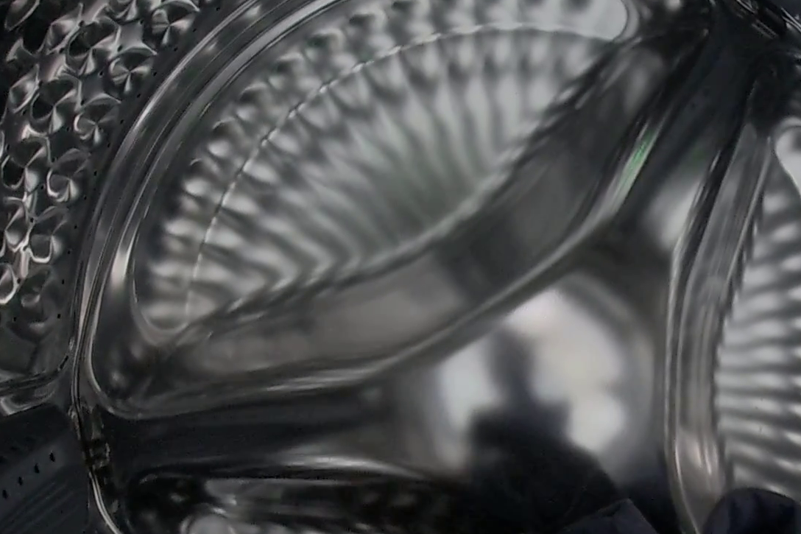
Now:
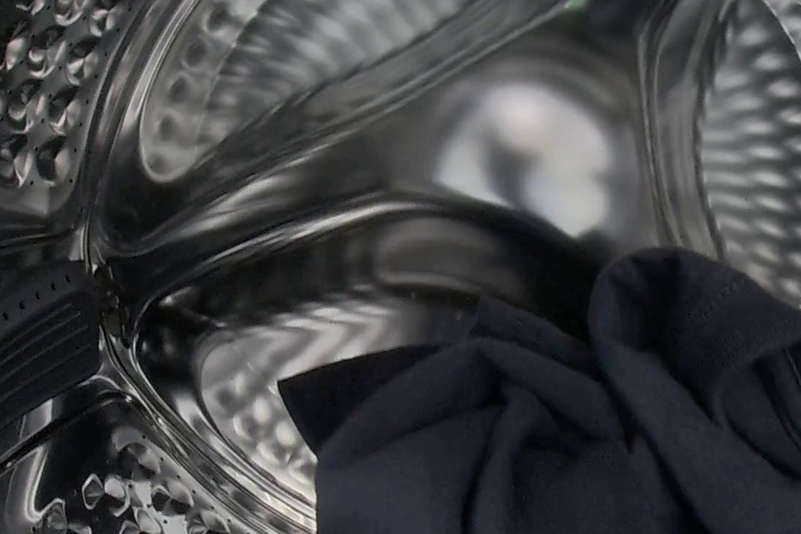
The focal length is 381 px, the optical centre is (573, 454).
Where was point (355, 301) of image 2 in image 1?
[345, 521]
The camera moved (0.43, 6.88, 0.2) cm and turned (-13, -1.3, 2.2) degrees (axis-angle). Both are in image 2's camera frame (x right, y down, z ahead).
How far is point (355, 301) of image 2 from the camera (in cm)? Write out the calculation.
Match in image 1: (345, 521)
Lens distortion: too large to triangulate
Depth ≈ 15.4 cm
